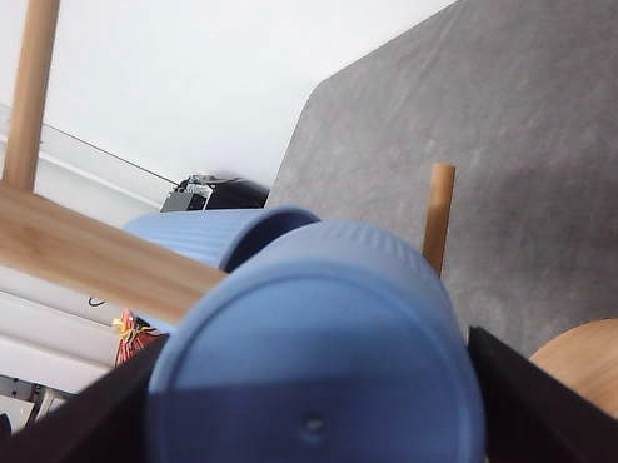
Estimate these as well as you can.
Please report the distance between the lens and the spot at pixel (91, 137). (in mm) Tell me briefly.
Measured from the camera, the spot at pixel (91, 137) is 1914 mm away.

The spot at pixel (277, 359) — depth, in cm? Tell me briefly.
The range from the camera to the spot at pixel (277, 359) is 9 cm.

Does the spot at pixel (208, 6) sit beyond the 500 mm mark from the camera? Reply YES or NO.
YES.

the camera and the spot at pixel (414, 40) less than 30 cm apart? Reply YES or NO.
NO.

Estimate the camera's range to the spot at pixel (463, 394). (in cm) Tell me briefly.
The spot at pixel (463, 394) is at a depth of 9 cm.

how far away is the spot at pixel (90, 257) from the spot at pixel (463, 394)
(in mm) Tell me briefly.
The distance from the spot at pixel (463, 394) to the spot at pixel (90, 257) is 135 mm.

